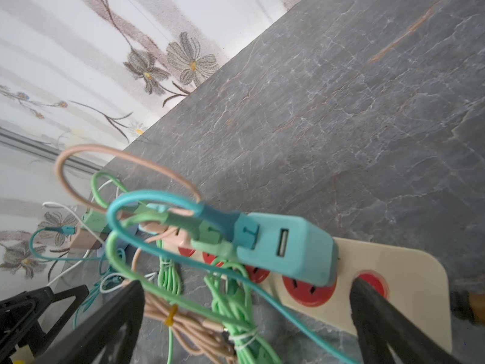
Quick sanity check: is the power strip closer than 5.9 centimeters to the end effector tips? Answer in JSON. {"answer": false}
